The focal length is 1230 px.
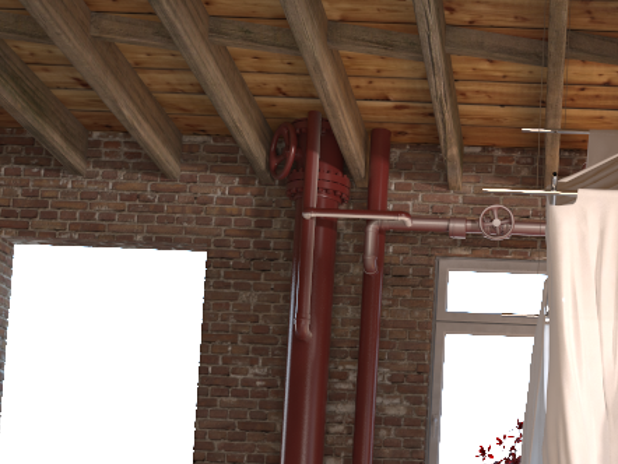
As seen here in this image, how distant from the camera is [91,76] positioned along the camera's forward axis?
670 centimetres

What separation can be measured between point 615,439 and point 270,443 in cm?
394

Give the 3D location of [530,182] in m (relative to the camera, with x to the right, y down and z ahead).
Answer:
(1.36, -0.32, 7.69)

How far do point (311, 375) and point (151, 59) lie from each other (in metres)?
1.93

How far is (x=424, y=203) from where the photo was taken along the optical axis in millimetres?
7782

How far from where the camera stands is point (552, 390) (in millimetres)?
3931

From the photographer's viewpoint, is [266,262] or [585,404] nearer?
[585,404]

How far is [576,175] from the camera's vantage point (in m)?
4.07

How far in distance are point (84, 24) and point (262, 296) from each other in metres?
2.02

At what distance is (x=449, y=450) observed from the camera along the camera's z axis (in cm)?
746

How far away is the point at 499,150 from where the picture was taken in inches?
306

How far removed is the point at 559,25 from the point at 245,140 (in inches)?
90.7

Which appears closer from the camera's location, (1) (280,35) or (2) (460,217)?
(1) (280,35)

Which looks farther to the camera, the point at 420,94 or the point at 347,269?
the point at 347,269

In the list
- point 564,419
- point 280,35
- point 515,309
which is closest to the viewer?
point 564,419

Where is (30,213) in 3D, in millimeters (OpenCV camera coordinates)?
(-1704, -87, 8199)

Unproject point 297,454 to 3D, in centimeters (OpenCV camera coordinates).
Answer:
(-8, 129, 721)

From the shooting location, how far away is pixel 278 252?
786 centimetres

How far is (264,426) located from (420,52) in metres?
2.53

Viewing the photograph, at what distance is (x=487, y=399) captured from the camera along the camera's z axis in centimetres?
750

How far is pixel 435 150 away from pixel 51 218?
2.42 meters

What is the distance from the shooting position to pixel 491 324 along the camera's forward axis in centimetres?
759

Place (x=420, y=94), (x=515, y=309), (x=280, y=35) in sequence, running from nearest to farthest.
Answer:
(x=280, y=35) < (x=420, y=94) < (x=515, y=309)
